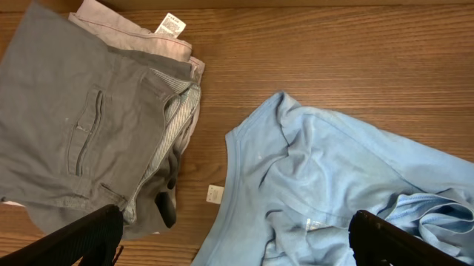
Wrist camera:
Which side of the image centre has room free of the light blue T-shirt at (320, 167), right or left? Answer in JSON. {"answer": "left"}
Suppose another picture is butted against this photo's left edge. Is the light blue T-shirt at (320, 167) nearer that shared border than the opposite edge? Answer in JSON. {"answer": "no"}
